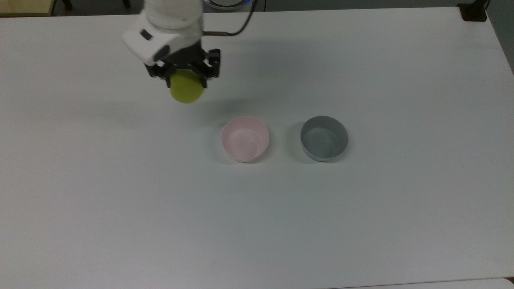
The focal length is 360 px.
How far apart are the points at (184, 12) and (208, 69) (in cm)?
20.1
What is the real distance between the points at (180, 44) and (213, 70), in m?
0.14
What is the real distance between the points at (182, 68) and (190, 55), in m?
0.07
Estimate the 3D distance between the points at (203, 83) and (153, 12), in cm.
23.6
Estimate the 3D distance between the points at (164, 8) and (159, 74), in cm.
22.9
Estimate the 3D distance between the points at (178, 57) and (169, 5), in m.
0.13
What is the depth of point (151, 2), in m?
0.49
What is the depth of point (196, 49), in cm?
62.1
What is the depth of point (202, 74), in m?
0.70
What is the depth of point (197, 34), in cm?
57.7
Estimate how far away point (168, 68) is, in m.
0.68
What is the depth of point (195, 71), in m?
0.69
